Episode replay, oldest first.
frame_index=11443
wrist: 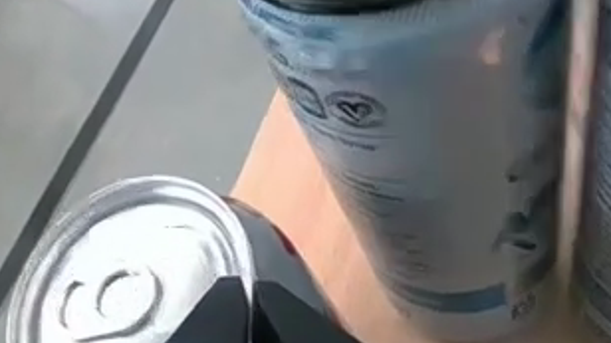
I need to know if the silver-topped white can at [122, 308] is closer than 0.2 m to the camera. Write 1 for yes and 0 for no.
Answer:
1
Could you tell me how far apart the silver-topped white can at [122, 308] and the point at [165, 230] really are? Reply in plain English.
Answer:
0.018 m or so.
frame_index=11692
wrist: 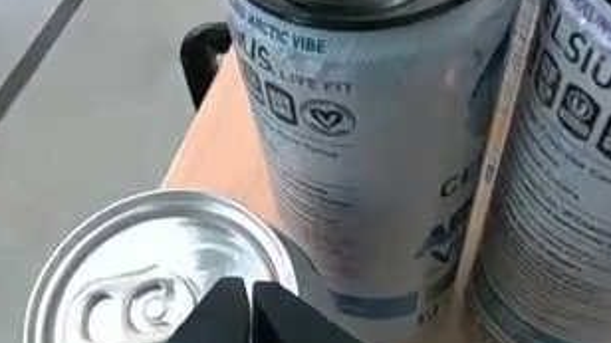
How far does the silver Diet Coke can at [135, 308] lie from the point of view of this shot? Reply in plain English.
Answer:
I'd estimate 0.118 m.
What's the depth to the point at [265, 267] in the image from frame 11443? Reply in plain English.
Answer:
Looks like 0.122 m.
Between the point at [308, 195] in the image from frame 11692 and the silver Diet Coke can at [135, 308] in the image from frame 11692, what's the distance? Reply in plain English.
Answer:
Approximately 0.051 m.
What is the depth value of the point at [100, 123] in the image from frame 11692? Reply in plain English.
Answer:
1.608 m, roughly.
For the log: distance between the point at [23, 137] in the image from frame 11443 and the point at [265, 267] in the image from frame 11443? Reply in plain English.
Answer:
My estimate is 1.886 m.
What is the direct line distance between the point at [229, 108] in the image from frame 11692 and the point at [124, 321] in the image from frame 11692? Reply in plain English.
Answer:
That's roughly 0.196 m.
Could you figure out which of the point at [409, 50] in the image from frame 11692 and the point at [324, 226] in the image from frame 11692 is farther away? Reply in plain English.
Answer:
the point at [324, 226] in the image from frame 11692
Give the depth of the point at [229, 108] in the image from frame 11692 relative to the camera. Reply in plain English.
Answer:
Roughly 0.303 m from the viewpoint.
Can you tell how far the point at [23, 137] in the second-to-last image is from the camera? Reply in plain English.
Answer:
Estimated at 1.810 m.
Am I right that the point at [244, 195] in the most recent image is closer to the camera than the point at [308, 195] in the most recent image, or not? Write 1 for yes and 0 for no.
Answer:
0
